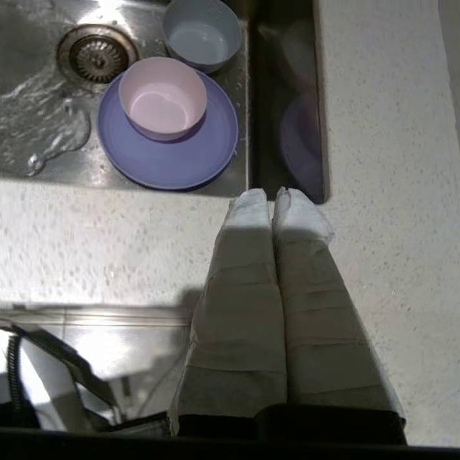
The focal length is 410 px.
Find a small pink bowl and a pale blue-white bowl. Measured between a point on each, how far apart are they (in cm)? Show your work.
Small pink bowl: at (163, 106), depth ~ 59.9 cm
Pale blue-white bowl: at (201, 32), depth ~ 65.4 cm
Difference across the image ~ 14.5 cm
Depth difference = 65.4 - 59.9 = 5.5 cm
Distance = sqrt(difference across the image**2 + depth difference**2) = sqrt(14.5**2 + 5.5**2) = 15.5 cm
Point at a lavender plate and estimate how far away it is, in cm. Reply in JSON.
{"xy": [175, 156], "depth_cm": 58.4}
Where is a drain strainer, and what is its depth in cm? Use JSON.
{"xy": [97, 53], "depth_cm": 62.0}
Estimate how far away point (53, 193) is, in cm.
33.2
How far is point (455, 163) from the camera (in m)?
0.435
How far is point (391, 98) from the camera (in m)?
0.439
